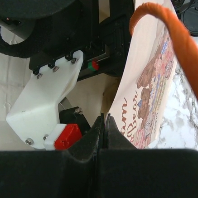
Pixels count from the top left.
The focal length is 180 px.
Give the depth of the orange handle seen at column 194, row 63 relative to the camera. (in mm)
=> 57 mm
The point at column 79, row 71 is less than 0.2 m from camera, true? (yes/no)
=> Yes
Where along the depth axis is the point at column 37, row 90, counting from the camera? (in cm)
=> 14.7 cm
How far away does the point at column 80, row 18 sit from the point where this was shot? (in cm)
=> 14.8 cm
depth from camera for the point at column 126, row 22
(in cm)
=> 14.2 cm
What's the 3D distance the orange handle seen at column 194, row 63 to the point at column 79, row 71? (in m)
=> 0.096 m
